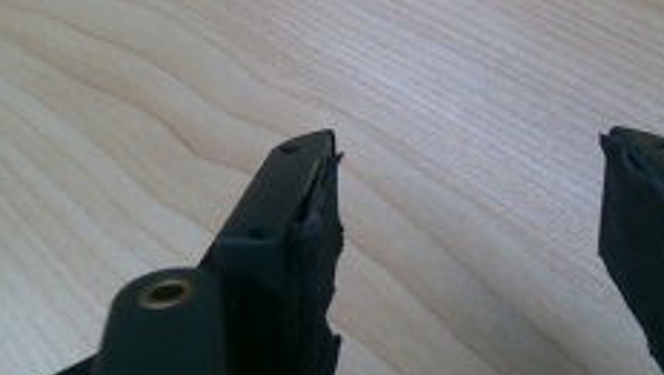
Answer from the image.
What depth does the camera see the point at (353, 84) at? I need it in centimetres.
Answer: The depth is 17.3 centimetres.
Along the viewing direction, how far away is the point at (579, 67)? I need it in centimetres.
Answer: The camera is 15.7 centimetres from the point at (579, 67).
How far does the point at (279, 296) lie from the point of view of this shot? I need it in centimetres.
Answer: Depth: 7.3 centimetres.
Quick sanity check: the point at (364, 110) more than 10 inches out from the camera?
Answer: No.
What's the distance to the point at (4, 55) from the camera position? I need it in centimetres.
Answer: 21.4 centimetres.
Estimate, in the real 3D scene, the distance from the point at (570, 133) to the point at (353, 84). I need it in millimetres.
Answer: Somewhere around 61 millimetres.
